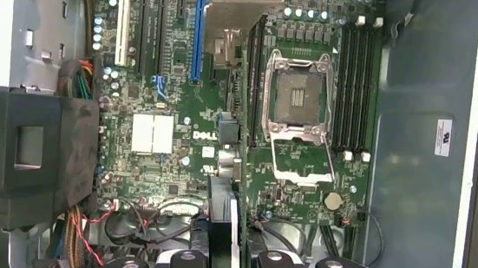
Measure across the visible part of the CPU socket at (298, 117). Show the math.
True size ≈ 7.7 cm
Endpoints: (262, 117), (330, 117)
Size in pixels = 330 − 262 = 68 px
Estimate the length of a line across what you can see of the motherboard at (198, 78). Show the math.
True size ≈ 30.5 cm
Endpoints: (102, 70), (375, 93)
Size in pixels = √((375 − 102)² + (93 − 70)²) = 274 px
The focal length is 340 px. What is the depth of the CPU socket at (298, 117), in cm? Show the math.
Distance = focal length × true size / size in pixels = 340 × 7.7 / 68 = 38.5 cm
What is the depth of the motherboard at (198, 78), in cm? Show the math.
Distance = focal length × true size / size in pixels = 340 × 30.5 / 274 = 37.8 cm
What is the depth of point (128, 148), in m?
0.38
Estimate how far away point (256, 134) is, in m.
0.38
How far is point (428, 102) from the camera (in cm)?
30.0
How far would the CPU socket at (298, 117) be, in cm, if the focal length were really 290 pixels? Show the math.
Distance = focal length × true size / size in pixels = 290 × 7.7 / 68 = 32.8 cm
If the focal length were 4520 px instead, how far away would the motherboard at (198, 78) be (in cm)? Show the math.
Distance = focal length × true size / size in pixels = 4520 × 30.5 / 274 = 503.1 cm
